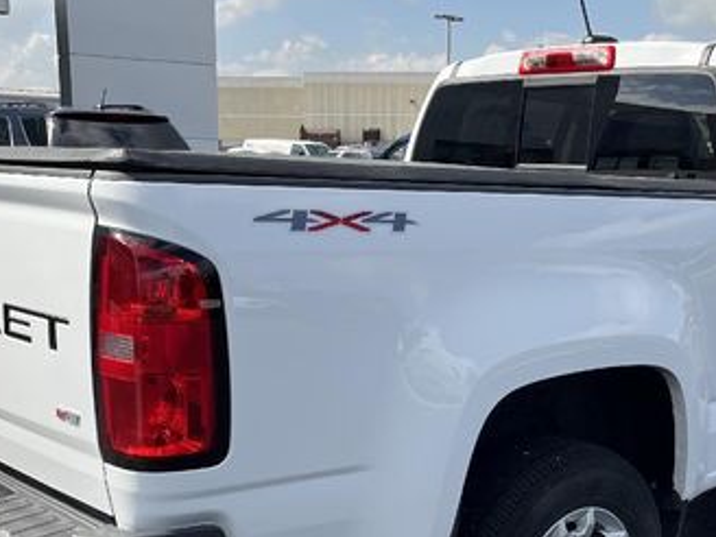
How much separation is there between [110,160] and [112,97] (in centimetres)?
1854

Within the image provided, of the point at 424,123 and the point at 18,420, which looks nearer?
the point at 18,420

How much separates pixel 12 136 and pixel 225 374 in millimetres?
14548

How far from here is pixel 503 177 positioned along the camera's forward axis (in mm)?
2726

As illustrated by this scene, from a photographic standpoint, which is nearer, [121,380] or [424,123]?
[121,380]

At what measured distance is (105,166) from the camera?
7.38ft

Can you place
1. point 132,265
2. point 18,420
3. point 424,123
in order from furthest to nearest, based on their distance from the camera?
point 424,123, point 18,420, point 132,265

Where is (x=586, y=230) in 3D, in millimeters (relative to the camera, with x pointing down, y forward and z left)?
(-101, 2898, -601)

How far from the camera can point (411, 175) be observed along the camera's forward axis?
8.34 ft

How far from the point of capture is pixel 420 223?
2505 millimetres

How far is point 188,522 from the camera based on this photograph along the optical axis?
227cm

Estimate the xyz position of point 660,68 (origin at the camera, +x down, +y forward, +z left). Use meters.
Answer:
(-0.73, 4.04, -1.10)

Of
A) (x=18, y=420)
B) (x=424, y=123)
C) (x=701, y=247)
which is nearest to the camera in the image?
(x=18, y=420)

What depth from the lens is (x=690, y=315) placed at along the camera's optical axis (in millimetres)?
3196

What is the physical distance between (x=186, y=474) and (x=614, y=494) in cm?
132

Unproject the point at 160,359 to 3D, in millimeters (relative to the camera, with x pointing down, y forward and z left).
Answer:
(180, 2221, 387)

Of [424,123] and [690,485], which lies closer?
[690,485]

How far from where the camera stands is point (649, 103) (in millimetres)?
4084

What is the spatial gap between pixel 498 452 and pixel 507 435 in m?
0.10

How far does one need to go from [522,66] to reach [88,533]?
2994mm

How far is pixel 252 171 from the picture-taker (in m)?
2.30

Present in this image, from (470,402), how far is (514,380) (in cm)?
16

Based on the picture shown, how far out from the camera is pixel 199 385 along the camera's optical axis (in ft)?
7.33
